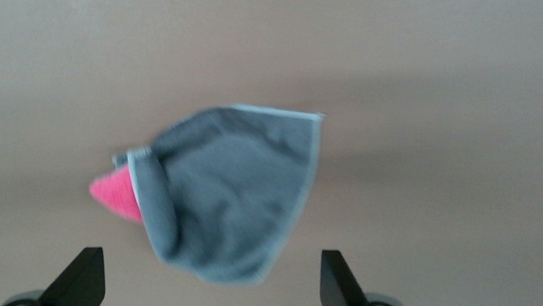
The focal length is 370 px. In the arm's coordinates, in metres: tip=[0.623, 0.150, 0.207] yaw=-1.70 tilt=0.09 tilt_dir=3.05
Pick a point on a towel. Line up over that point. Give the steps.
Towel: at (228, 193)
Going straight down, the gripper lands at: (226, 142)
Error right in the image ≈ 0.000 m
Error up in the image ≈ -0.057 m
Image right, in the arm's axes = (cos(yaw), sin(yaw)) = (cos(-1.70), sin(-1.70)) = (-0.129, -0.992)
Image up, in the arm's axes = (-sin(yaw), cos(yaw)) = (0.992, -0.129)
Move = error right × image right + error up × image up = 0.000 × (-0.129, -0.992) + (-0.057) × (0.992, -0.129) = (-0.057, 0.007) m
Target = tip + move = (0.623, 0.150) + (-0.057, 0.007) = (0.566, 0.157) m
Length of the move = √((-0.057)² + 0.007²) = 0.057 m
Already lined up (within 0.02 m)? 0.057 ≥ 0.02, so no
